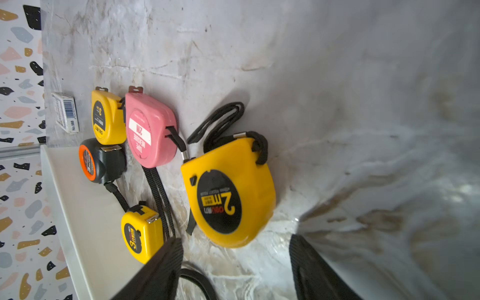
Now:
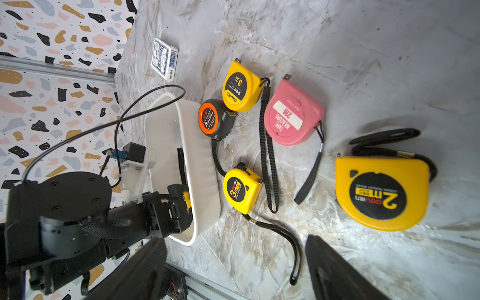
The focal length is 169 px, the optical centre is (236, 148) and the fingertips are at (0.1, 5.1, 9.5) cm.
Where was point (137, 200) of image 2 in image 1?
out of view
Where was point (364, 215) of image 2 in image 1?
[217, 232]
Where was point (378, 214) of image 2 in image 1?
[226, 226]
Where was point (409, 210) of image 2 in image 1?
[245, 210]
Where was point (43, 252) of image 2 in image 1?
out of view
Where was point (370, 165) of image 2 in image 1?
[203, 163]
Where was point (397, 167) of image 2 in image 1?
[222, 156]
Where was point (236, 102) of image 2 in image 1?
[103, 134]
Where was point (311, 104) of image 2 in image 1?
[150, 111]
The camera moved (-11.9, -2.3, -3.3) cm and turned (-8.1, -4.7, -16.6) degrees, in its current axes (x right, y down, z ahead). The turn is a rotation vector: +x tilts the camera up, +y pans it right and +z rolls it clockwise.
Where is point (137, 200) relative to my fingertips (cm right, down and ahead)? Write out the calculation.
Same point in image 1: out of view, so can't triangulate
Depth ~ 25.6 cm
Right of the camera ~ -15.1 cm
Down from the camera ~ 7.4 cm
Offset = (right, down, depth) - fingertips = (-15.1, 7.4, 25.6) - (0.1, 5.1, 9.5) = (-15.2, 2.3, 16.1) cm
Between the fingers? no
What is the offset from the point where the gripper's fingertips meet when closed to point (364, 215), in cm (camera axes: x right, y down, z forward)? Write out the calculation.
Same point in image 1: (217, 232)
Lens distortion: small
Without the rotation = (217, 232) rotated by (8.1, 4.7, 16.6) degrees = (213, 197)
Parallax in x = 213 - 364 = -151 px
Pixels from centre = 213 - 236 = -23 px
Depth = (focal length * move right - pixels from centre * move ahead) / parallax = (169 * (-11.9) - (-23) * (-3.3)) / (-151) = (-2011.1 - 75.9) / (-151) = -2087 / (-151) = 13.8 cm
Right of the camera ~ 10.6 cm
Down from the camera ~ 5.1 cm
Offset = (right, down, depth) - fingertips = (10.6, 5.1, 13.8) - (0.1, 5.1, 9.5) = (10.5, 0.0, 4.3) cm
Between the fingers? no
